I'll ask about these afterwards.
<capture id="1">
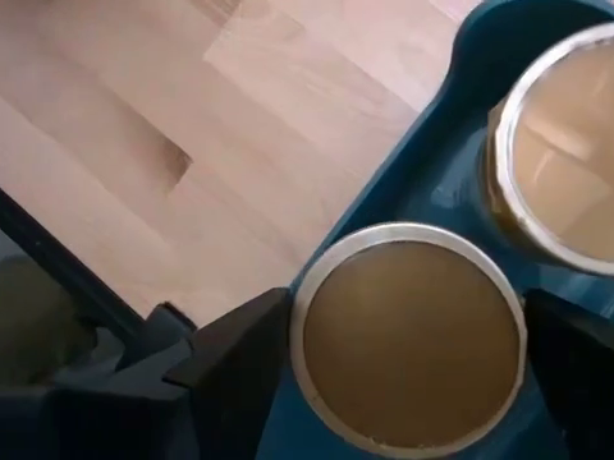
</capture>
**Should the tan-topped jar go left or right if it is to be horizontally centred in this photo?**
left

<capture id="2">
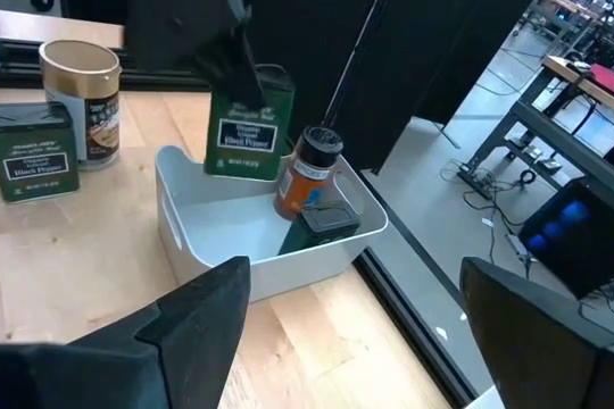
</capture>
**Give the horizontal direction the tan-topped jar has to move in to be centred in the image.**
right

